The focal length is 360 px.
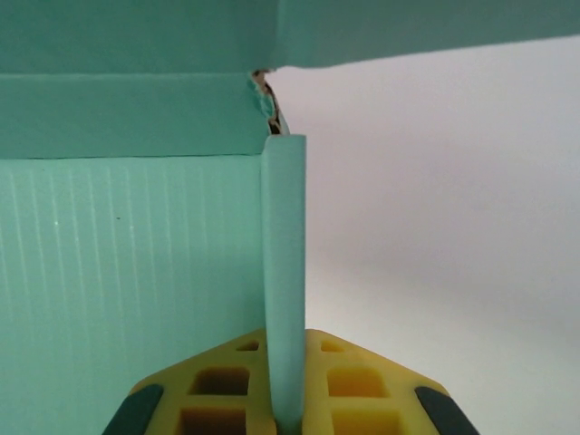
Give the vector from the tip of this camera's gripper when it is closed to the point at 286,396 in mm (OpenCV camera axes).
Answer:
(-2, -5, -34)

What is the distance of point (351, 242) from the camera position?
28.3cm

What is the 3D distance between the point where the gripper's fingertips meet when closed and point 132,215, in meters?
0.069

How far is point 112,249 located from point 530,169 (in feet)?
0.969

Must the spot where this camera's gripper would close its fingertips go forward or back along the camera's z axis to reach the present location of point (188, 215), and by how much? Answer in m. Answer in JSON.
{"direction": "forward", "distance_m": 0.023}

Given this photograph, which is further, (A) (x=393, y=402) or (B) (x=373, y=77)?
(B) (x=373, y=77)

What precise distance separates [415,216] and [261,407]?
0.247 metres

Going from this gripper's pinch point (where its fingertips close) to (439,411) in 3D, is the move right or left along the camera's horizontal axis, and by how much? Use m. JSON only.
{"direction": "right", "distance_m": 0.023}

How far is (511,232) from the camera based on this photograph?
258 millimetres

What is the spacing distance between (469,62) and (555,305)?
225 mm

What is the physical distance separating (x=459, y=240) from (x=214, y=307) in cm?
21.0

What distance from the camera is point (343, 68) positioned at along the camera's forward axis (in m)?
0.362

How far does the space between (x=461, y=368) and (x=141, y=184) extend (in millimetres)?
226

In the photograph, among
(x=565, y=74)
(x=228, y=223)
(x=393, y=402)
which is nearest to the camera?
(x=393, y=402)

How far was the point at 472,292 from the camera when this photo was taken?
0.248m

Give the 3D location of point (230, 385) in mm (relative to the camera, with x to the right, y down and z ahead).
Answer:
(-13, 35, 73)

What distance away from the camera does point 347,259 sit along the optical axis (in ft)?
0.914

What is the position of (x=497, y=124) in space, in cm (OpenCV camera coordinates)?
(17.3, -7.8, 29.6)

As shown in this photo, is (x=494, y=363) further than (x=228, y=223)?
Yes

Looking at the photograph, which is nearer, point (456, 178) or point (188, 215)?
point (188, 215)

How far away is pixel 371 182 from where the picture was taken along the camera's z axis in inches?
11.86

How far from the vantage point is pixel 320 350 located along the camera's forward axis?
0.079m

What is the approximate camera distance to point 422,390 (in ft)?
0.206

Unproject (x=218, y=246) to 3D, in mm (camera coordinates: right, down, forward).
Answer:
(-24, 10, 117)

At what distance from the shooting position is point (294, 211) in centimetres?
5.5

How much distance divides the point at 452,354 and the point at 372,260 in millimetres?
83

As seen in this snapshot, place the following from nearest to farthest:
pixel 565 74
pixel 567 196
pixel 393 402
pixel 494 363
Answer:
pixel 393 402, pixel 494 363, pixel 567 196, pixel 565 74
